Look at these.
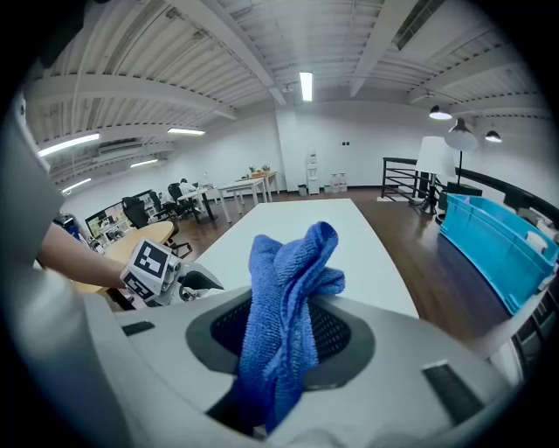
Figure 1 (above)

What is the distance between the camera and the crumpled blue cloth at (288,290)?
roughly 0.08 m
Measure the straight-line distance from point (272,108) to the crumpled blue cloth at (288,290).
roughly 4.58 m
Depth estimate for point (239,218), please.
roughly 2.99 m
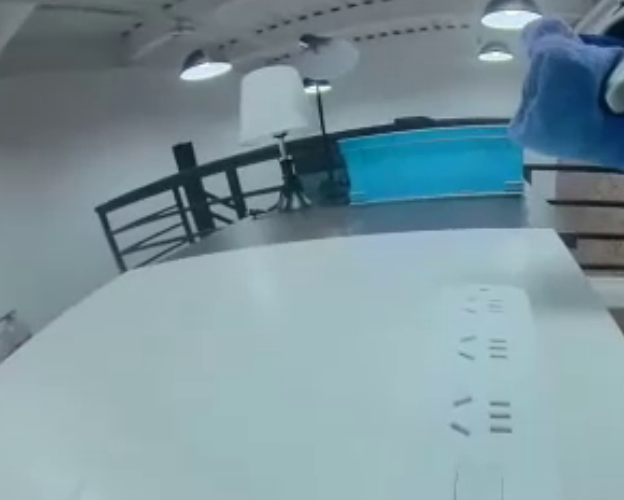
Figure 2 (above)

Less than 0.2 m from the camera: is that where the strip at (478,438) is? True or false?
true
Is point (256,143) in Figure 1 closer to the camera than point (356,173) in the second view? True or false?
false
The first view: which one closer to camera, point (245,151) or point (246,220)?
point (246,220)
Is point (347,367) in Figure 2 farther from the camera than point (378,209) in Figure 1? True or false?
false
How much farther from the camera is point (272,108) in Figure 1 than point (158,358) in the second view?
2.86 m
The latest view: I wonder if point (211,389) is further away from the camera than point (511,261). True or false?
false
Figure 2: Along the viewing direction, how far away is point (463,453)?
roughly 0.08 m
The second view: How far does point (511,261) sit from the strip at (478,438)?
roughly 0.24 m
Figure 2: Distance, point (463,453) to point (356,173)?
roughly 0.73 m
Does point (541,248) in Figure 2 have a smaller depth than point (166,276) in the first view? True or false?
false
